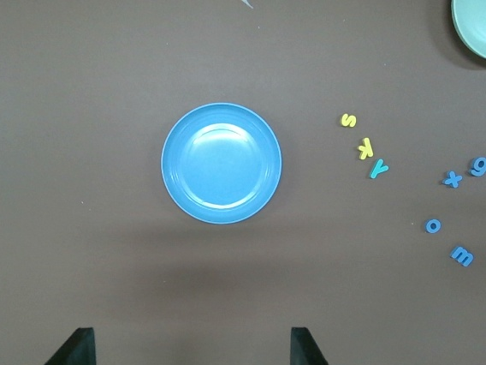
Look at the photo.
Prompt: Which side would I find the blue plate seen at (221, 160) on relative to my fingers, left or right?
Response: The blue plate seen at (221, 160) lies to the gripper's right.

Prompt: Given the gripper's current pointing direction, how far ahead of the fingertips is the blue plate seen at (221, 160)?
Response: Moving straight along its axis, the tool tip reaches the level of the blue plate seen at (221, 160) after 40.6 cm.

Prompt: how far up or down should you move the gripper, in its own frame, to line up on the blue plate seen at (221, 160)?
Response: In gripper coordinates, the vertical correction needed to align with the blue plate seen at (221, 160) is 10.9 cm up.

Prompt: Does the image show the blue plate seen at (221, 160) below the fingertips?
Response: No.

